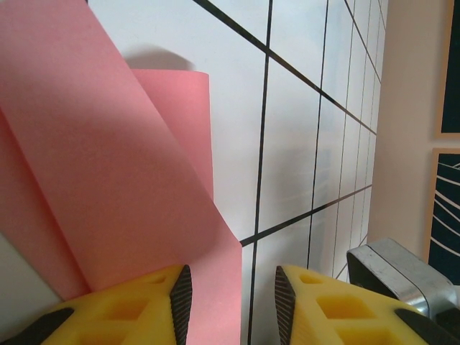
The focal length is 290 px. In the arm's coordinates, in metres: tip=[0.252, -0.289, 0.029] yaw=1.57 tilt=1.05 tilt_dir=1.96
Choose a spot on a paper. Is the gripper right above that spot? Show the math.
Paper: at (108, 159)
Spot straight below the gripper: (201, 268)
Gap right in the image ≈ -0.033 m
Gap up in the image ≈ 0.041 m
Image right, in the arm's axes = (cos(yaw), sin(yaw)) = (cos(1.57), sin(1.57)) = (0.001, 1.000)
Image up, in the arm's axes = (-sin(yaw), cos(yaw)) = (-1.000, 0.001)
Move = gap right × image right + gap up × image up = -0.033 × (0.001, 1.000) + 0.041 × (-1.000, 0.001) = (-0.041, -0.033) m
Target = tip + move = (0.252, -0.289) + (-0.041, -0.033) = (0.211, -0.322) m
Length of the move = √((-0.041)² + (-0.033)²) = 0.053 m
Lined up (within 0.02 m)? 0.053 ≥ 0.02, so no
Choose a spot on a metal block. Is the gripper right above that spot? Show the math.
Metal block: at (402, 276)
Spot straight below the gripper: (201, 268)
Gap right in the image ≈ 0.056 m
Gap up in the image ≈ -0.011 m
Image right, in the arm's axes = (cos(yaw), sin(yaw)) = (cos(1.57), sin(1.57)) = (0.001, 1.000)
Image up, in the arm's axes = (-sin(yaw), cos(yaw)) = (-1.000, 0.001)
Move = gap right × image right + gap up × image up = 0.056 × (0.001, 1.000) + (-0.011) × (-1.000, 0.001) = (0.011, 0.056) m
Target = tip + move = (0.252, -0.289) + (0.011, 0.056) = (0.263, -0.233) m
Length of the move = √(0.011² + 0.056²) = 0.057 m
Lined up (within 0.02 m)? 0.057 ≥ 0.02, so no
